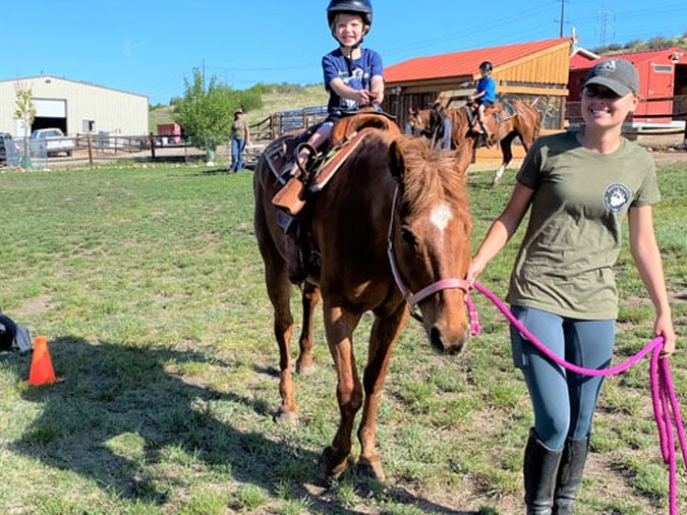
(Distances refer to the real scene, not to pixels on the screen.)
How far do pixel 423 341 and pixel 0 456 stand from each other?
3304 millimetres

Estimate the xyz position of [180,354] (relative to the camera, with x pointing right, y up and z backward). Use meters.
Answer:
(-1.37, -0.82, -5.78)

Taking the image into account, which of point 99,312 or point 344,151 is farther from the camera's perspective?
point 99,312

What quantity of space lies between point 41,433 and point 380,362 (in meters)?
2.18

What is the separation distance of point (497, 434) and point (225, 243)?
23.4 ft

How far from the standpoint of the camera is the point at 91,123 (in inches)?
2414

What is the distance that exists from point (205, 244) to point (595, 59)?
91.8 feet

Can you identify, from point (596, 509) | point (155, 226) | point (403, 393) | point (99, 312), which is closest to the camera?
point (596, 509)

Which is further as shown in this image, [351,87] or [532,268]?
[351,87]

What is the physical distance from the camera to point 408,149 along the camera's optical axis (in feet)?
9.37

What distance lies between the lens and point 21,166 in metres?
29.9

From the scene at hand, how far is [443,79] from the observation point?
22041mm

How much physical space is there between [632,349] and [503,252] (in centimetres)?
364

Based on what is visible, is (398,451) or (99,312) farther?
(99,312)

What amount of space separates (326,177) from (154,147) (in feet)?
108

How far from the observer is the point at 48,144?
4058cm

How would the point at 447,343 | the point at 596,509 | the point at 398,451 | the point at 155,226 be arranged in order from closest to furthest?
the point at 447,343 < the point at 596,509 < the point at 398,451 < the point at 155,226

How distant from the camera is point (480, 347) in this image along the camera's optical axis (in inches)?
220

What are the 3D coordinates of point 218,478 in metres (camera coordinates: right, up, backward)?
(-0.69, -1.22, -3.75)

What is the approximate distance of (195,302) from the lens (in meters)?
7.40

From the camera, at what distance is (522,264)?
279 centimetres

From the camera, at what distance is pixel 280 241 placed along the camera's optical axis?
4.63m

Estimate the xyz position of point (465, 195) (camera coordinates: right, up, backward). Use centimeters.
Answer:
(51, 26, -279)
